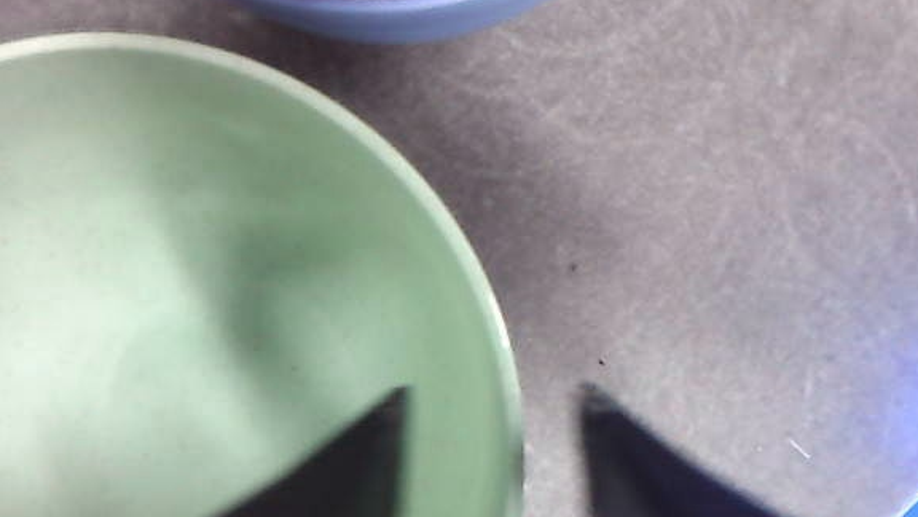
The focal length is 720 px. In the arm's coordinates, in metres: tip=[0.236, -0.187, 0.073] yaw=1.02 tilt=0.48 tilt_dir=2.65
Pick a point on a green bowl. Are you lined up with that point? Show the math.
Green bowl: pixel (182, 294)
Spot straight below the gripper: (494, 409)
Gap right in the image ≈ -0.087 m
Gap up in the image ≈ 0.027 m
Image right, in the arm's axes = (cos(yaw), sin(yaw)) = (cos(1.02), sin(1.02)) = (0.523, 0.852)
Image up, in the arm's axes = (-sin(yaw), cos(yaw)) = (-0.852, 0.523)
Move = gap right · image right + gap up · image up = -0.087 · (0.523, 0.852) + 0.027 · (-0.852, 0.523) = (-0.069, -0.060) m
Goal = tip + move = (0.236, -0.187) + (-0.069, -0.060) = (0.167, -0.247) m
Distance to move = √((-0.069)² + (-0.060)²) = 0.091 m
Lined up (within 0.02 m)? 0.091 ≥ 0.02, so no
